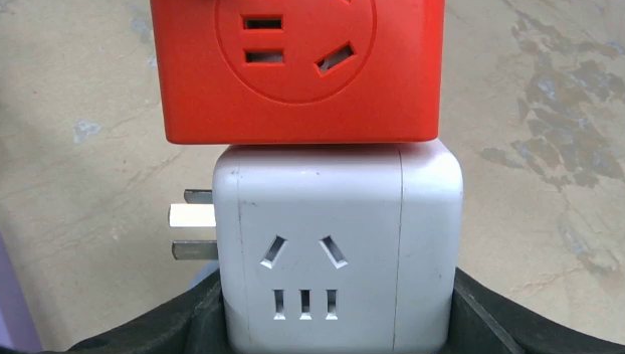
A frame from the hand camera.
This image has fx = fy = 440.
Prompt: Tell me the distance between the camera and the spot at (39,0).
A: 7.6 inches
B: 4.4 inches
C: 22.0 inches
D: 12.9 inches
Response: D

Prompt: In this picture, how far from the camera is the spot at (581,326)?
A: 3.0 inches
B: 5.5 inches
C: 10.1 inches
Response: C

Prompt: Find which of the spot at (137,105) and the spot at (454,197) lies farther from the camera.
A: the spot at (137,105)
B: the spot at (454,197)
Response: A

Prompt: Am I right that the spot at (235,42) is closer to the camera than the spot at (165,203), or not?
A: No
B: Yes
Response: B

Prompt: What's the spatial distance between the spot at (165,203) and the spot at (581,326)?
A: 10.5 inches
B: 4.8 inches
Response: A

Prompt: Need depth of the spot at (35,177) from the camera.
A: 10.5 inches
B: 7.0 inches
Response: A

